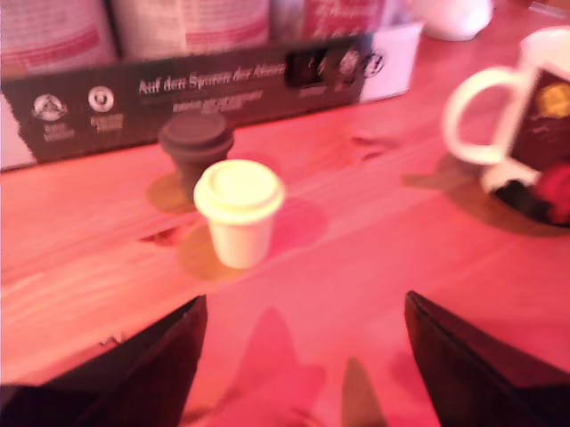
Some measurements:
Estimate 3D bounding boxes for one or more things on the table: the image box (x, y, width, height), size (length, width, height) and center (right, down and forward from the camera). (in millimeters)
white ceramic object: [194, 159, 91, 110], [34, 31, 42], [-19, 5, 177] mm

